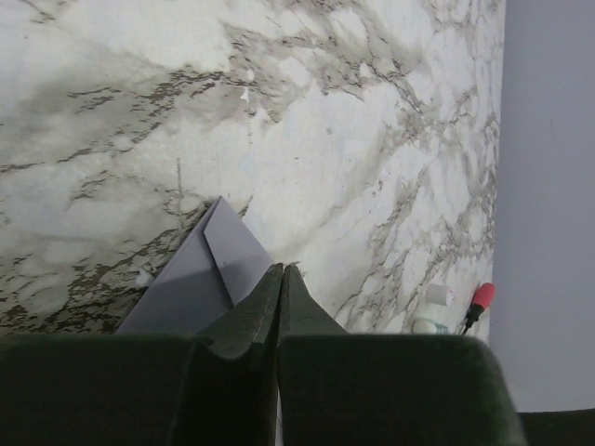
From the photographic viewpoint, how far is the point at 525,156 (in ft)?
2.035

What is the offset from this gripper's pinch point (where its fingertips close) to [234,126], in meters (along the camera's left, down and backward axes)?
(0.021, -0.061, -0.004)

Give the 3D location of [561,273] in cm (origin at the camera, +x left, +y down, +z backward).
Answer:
(-44.8, 7.9, -61.8)

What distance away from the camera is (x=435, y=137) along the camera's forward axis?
35.6cm

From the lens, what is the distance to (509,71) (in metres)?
0.615

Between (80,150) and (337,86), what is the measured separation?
148mm

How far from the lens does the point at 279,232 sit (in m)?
0.181

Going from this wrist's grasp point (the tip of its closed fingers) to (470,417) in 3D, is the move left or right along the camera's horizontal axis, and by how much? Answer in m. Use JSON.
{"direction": "right", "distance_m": 0.021}

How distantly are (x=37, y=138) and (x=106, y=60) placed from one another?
0.105ft

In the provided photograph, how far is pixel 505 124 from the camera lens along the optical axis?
630 mm

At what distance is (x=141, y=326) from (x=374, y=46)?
0.223 metres

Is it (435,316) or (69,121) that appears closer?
(69,121)

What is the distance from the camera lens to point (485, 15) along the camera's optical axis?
1.583ft

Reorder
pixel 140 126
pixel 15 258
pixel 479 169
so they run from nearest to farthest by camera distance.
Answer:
pixel 15 258
pixel 140 126
pixel 479 169

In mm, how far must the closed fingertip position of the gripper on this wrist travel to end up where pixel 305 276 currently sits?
54

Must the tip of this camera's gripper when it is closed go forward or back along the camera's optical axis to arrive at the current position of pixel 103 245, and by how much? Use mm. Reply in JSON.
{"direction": "back", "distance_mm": 35}

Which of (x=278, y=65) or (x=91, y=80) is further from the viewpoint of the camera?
(x=278, y=65)

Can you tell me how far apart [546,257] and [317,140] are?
605mm

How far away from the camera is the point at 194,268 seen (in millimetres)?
142

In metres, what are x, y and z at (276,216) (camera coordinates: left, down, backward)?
(0.012, -0.005, -0.179)

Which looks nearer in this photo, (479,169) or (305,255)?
(305,255)

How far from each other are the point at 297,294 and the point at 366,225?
15.5 cm

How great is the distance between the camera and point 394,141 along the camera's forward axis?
0.921 feet

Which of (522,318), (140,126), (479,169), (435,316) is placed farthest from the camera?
(522,318)

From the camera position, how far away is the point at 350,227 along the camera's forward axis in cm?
23.7

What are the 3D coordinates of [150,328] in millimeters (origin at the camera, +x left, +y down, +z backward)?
(53, 36, -129)

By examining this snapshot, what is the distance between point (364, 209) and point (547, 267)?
54.6 cm
